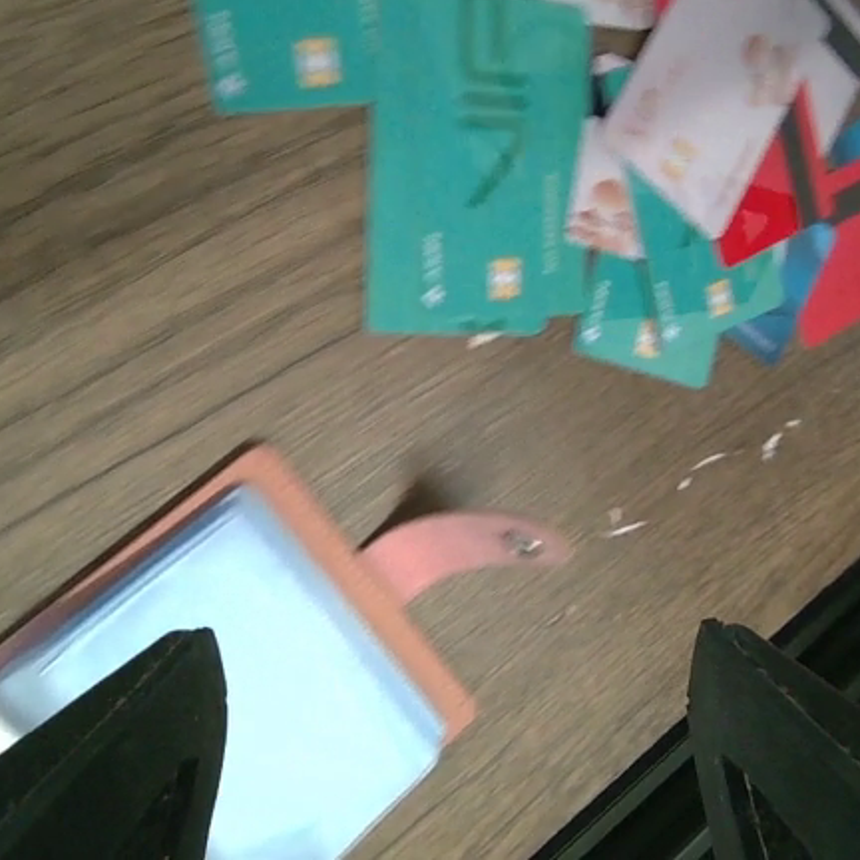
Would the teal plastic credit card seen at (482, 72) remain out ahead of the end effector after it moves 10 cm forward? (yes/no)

Yes

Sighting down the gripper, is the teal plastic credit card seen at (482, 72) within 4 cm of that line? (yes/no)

No

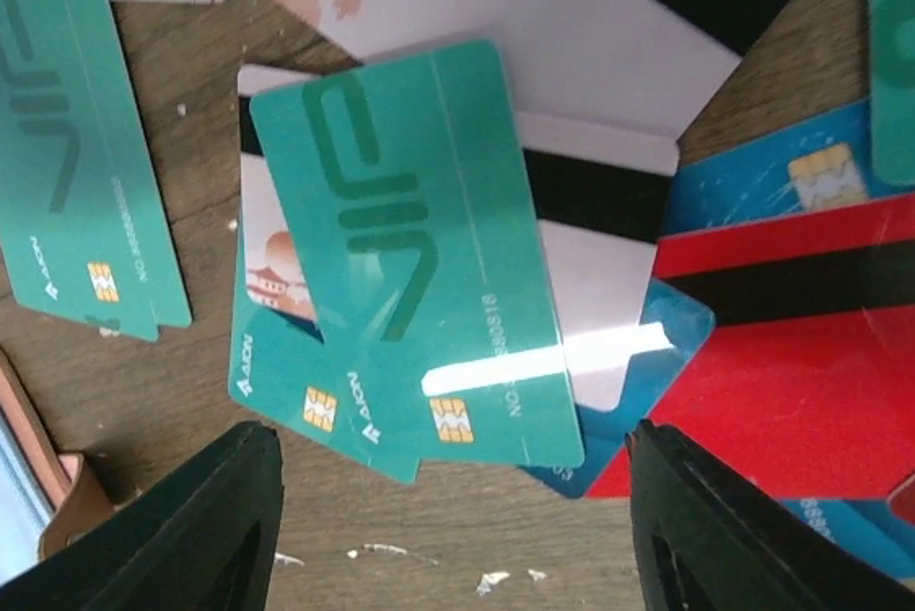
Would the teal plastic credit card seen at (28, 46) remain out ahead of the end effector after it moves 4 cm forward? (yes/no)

Yes

